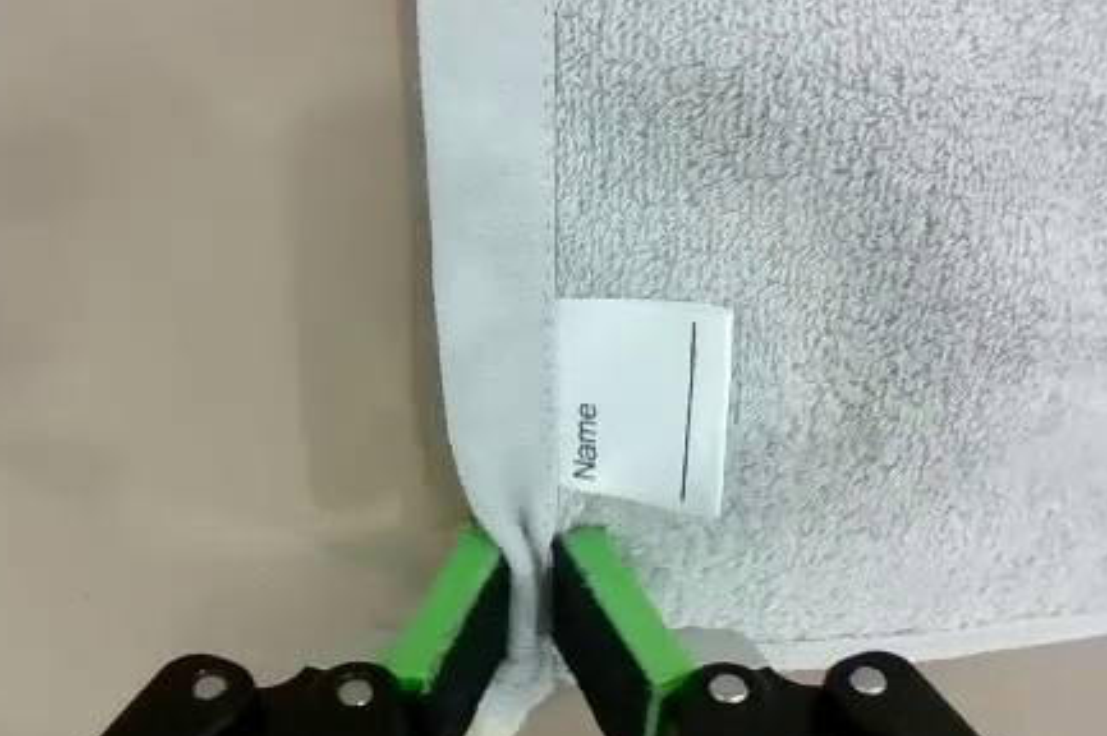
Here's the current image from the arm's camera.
The real width of the white label at pixel (642, 366) is roughly 1.0 in.
